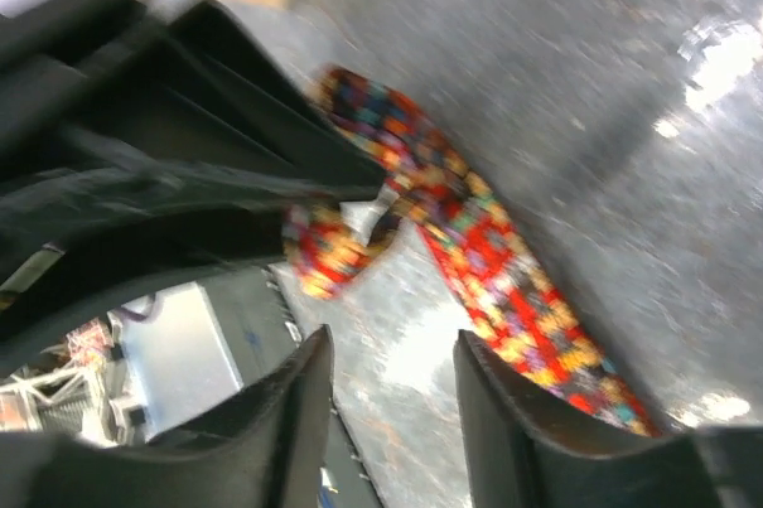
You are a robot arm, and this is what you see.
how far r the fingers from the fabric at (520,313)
Approximately 5.0cm.
